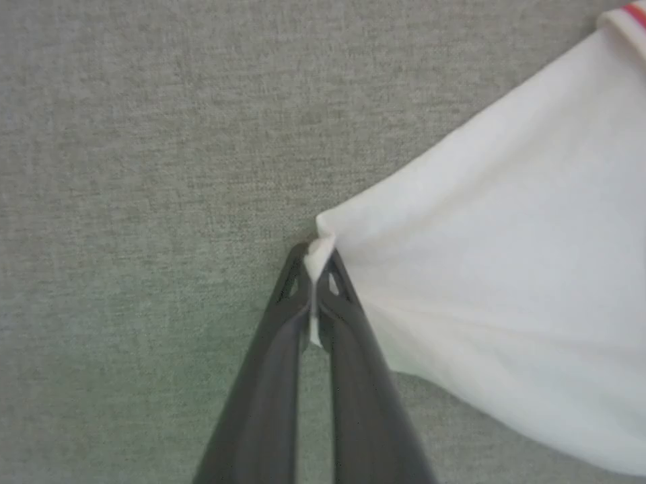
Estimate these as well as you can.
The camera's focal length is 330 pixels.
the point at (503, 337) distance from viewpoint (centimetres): 10
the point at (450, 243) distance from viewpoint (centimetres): 10
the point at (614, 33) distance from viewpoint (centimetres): 9
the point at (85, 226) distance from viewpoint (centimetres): 9
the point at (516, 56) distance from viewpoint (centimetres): 9
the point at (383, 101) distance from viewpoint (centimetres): 9
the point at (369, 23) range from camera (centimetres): 8
